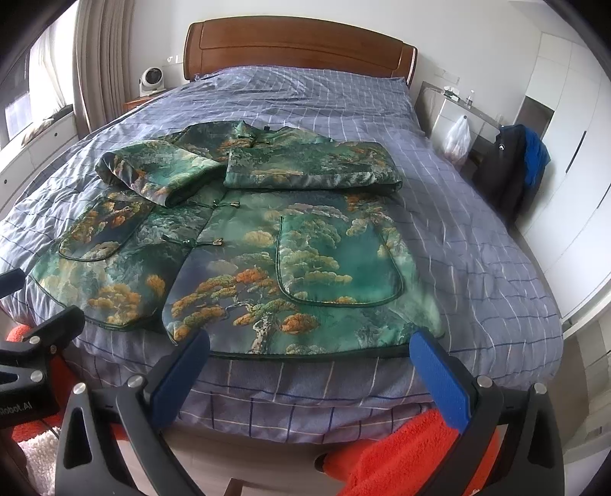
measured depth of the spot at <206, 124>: 515 millimeters.
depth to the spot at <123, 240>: 243 millimeters.
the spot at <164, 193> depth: 307 millimeters.
